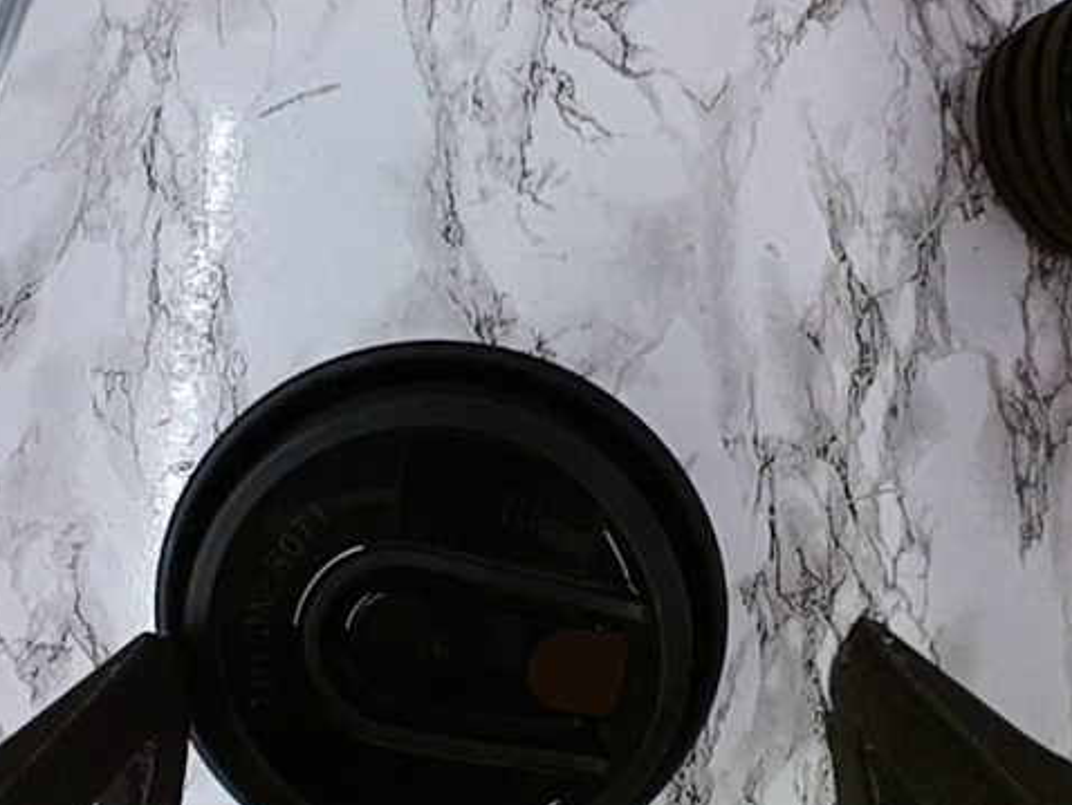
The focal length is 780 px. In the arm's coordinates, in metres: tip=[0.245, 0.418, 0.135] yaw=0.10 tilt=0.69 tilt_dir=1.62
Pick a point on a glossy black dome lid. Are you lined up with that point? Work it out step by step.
Glossy black dome lid: at (442, 581)
Going straight down, the gripper lands at: (508, 679)
Gap right in the picture: about -0.009 m
Gap up in the picture: about 0.014 m
Picture right, in the arm's axes = (cos(yaw), sin(yaw)) = (cos(0.10), sin(0.10)) = (0.995, 0.100)
Picture up, in the arm's axes = (-sin(yaw), cos(yaw)) = (-0.100, 0.995)
Move = gap right * picture right + gap up * picture up = -0.009 * (0.995, 0.100) + 0.014 * (-0.100, 0.995) = (-0.010, 0.013) m
Target = tip + move = (0.245, 0.418) + (-0.010, 0.013) = (0.235, 0.431) m
Distance to move = sqrt((-0.010)^2 + 0.013^2) = 0.016 m
Lined up (within 0.02 m)? 0.016 < 0.02, so yes
